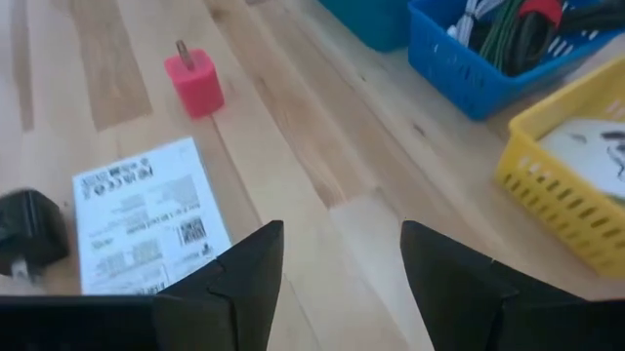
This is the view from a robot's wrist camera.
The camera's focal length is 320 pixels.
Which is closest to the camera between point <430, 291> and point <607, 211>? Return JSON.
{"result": "point <430, 291>"}
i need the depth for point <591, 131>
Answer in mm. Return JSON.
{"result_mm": 213}
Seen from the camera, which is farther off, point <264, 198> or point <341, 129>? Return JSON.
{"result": "point <341, 129>"}
